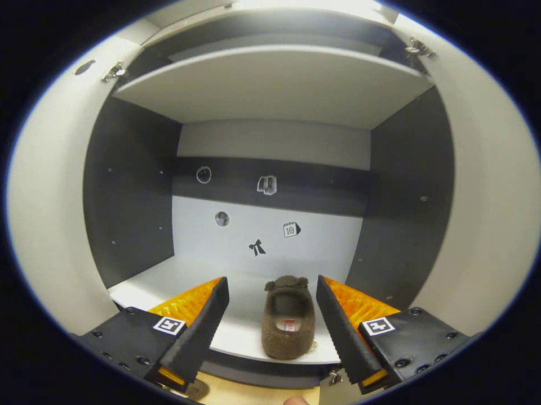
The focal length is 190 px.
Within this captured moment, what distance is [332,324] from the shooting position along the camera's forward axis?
88mm

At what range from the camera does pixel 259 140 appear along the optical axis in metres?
0.401

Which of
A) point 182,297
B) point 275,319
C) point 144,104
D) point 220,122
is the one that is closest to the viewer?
point 182,297

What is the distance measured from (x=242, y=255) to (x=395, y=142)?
0.441 m

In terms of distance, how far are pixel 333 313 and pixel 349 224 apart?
0.330 m

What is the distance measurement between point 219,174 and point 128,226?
261 mm

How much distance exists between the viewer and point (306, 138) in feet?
1.255

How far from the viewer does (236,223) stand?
43.3cm

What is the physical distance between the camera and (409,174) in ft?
0.643

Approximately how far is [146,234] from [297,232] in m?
0.373

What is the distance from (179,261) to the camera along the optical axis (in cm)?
44.9

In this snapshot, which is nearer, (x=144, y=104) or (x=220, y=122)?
(x=144, y=104)

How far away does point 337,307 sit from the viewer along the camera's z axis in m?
0.092

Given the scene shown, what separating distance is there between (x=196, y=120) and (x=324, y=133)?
32.2cm

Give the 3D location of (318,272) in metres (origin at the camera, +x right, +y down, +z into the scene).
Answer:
(0.120, 0.201, 0.413)

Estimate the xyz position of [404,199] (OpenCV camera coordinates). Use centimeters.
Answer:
(19.0, -0.5, 20.5)

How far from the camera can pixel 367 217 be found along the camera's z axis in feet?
1.159

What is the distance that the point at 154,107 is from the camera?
28.4 cm

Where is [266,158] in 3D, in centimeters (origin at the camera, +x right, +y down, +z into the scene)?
(-0.9, -11.5, 40.3)

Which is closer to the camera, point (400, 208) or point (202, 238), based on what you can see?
point (400, 208)

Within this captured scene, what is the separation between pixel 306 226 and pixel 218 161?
0.277 m

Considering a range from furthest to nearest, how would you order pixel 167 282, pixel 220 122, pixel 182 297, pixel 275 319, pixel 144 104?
pixel 220 122 → pixel 167 282 → pixel 144 104 → pixel 275 319 → pixel 182 297

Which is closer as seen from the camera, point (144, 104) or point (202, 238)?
point (144, 104)
